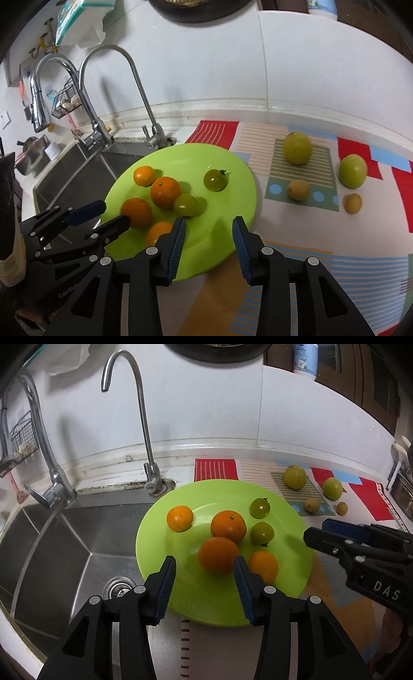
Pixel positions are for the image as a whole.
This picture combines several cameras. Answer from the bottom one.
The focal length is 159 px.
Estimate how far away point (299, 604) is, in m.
0.066
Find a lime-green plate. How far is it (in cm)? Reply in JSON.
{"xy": [289, 577], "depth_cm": 14.4}
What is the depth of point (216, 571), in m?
0.133
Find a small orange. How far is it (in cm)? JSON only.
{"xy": [180, 517], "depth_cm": 18.6}
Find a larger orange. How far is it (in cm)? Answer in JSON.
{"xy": [228, 527], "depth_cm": 16.8}
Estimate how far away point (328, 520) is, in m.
0.131
